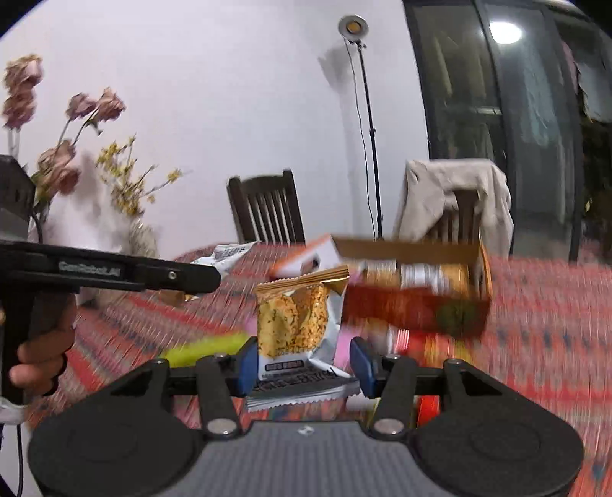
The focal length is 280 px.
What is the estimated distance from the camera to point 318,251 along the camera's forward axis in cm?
55.2

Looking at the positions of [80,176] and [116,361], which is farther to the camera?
[80,176]

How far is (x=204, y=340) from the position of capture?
392 mm

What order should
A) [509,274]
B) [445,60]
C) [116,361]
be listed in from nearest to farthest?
[116,361] < [509,274] < [445,60]

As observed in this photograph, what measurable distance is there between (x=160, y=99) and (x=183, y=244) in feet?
1.60

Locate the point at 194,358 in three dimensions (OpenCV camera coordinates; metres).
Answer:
(-0.139, 0.101, 0.320)

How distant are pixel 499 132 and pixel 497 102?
218 mm

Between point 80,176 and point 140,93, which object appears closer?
point 80,176

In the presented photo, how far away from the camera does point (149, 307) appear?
0.52m

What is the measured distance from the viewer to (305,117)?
1392 mm

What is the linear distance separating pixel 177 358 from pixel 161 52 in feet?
3.12

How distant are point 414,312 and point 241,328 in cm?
24.8

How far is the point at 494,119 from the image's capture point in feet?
4.58

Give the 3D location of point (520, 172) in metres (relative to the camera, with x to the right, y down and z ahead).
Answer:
(1.504, -0.732, 1.495)

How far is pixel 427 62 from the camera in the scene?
1425mm

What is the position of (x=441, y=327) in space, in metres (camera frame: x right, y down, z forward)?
(0.167, 0.063, 0.322)

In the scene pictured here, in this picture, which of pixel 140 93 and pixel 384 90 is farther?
pixel 384 90

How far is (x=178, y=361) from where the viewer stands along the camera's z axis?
1.041ft

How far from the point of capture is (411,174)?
116.2 cm

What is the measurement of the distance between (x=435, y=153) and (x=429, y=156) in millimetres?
76

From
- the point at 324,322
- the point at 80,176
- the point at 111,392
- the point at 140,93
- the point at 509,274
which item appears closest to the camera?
the point at 111,392

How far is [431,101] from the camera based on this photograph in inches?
59.89

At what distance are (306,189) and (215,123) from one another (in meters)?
0.67
